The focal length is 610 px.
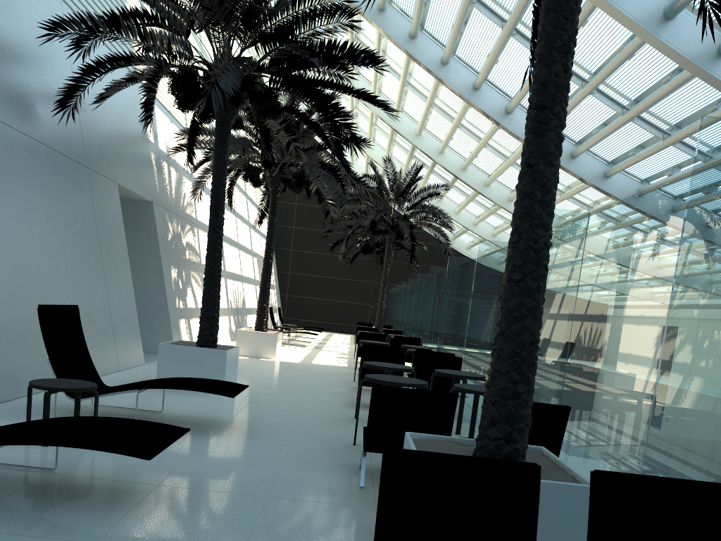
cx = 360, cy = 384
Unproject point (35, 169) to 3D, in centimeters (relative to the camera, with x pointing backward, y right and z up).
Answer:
(-811, -429, 284)

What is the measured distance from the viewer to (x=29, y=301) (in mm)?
7585

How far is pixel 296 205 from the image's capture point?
109ft

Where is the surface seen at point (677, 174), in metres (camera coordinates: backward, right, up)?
(-13.21, 6.82, 4.53)

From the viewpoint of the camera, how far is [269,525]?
4041 millimetres

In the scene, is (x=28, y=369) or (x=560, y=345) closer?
(x=560, y=345)

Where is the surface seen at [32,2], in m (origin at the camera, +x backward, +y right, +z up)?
(-8.51, -4.56, 5.30)

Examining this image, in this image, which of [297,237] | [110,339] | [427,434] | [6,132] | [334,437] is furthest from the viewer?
[297,237]

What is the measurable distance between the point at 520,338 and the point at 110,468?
10.8 ft

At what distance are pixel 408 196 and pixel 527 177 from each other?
19.3 meters

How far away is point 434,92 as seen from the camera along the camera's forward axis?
16.5m

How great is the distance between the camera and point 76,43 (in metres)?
8.72

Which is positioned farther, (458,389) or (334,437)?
(334,437)

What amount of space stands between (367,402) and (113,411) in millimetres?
4087

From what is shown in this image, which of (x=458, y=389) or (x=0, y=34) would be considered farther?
(x=0, y=34)

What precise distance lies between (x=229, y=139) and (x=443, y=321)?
5028 millimetres

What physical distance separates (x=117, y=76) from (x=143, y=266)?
3639 mm

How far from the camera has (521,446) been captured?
384 cm

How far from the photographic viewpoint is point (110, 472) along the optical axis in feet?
15.6

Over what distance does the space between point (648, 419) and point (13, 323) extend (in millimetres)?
6795

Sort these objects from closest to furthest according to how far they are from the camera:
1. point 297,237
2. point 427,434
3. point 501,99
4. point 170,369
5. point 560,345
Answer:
point 427,434, point 560,345, point 170,369, point 501,99, point 297,237

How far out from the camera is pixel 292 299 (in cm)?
3384

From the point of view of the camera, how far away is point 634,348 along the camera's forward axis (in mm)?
4738
